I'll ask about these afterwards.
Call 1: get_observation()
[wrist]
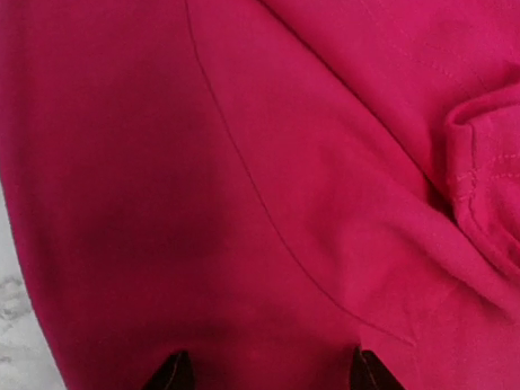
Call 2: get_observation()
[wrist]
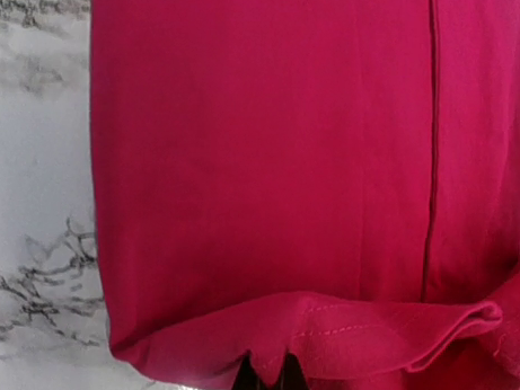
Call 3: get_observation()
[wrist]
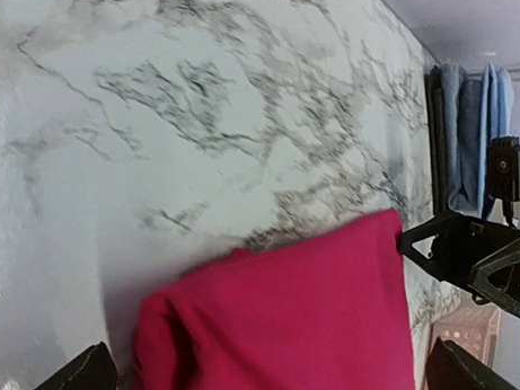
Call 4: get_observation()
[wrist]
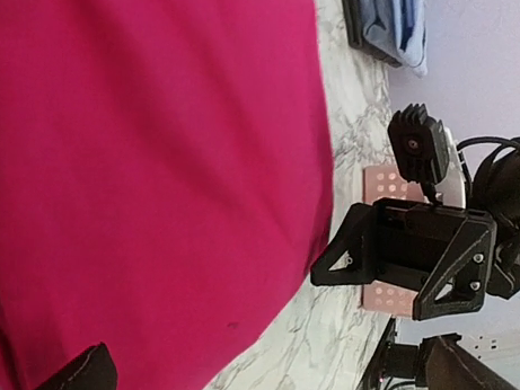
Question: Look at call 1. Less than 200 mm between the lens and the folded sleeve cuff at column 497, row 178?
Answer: yep

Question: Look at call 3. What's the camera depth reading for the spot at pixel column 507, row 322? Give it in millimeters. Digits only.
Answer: 659

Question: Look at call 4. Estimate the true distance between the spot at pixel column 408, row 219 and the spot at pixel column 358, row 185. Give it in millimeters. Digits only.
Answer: 196

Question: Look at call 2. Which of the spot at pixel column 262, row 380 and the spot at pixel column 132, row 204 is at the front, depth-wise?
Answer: spot at pixel column 262, row 380

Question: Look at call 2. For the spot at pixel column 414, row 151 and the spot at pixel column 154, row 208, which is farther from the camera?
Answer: spot at pixel column 414, row 151

